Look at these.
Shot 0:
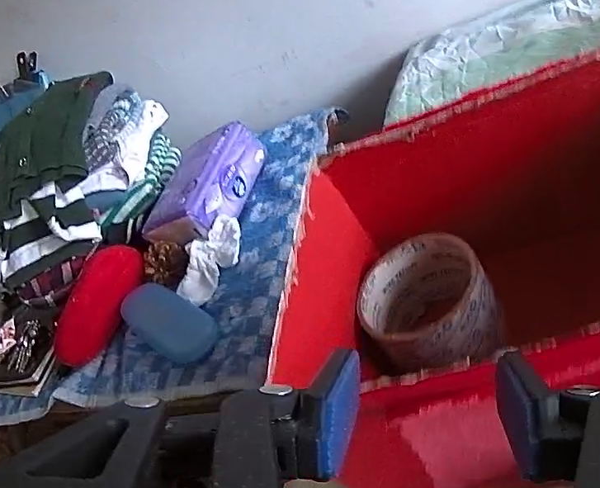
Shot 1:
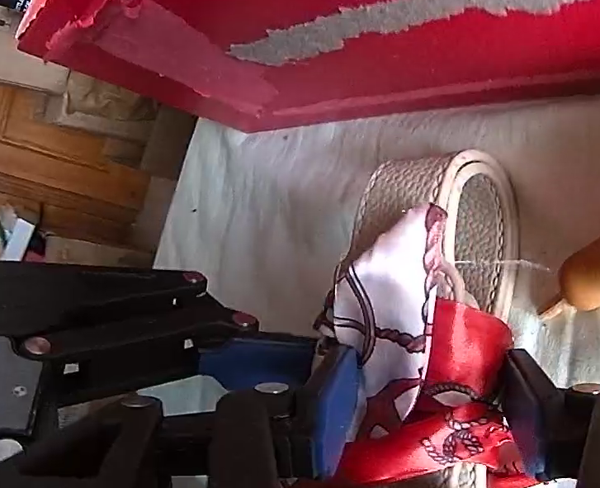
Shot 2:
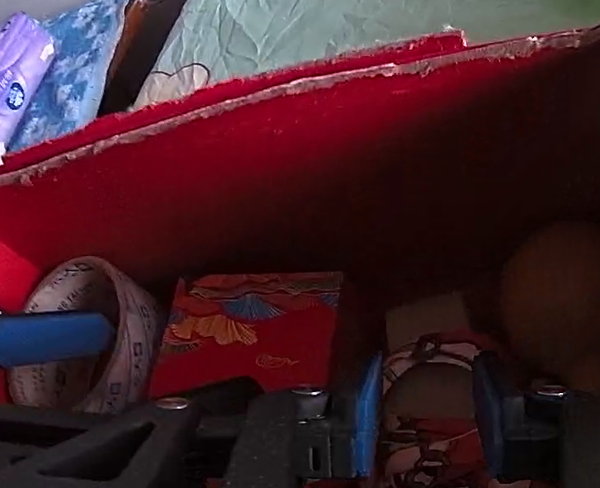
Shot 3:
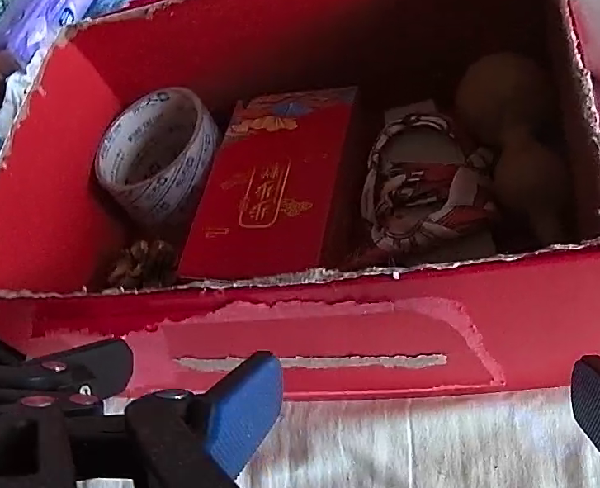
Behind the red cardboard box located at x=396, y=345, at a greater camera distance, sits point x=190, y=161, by twelve centimetres.
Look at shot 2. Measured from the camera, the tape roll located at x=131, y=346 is twenty-five centimetres away.
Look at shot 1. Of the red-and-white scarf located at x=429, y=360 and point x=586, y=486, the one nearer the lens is point x=586, y=486.
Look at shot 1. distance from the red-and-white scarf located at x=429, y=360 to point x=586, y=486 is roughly six centimetres
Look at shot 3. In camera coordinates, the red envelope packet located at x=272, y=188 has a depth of thirty-three centimetres.
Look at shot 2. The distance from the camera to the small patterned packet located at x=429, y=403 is twenty centimetres.
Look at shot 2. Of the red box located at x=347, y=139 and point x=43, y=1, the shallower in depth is the red box located at x=347, y=139.
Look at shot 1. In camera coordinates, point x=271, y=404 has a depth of ten centimetres.
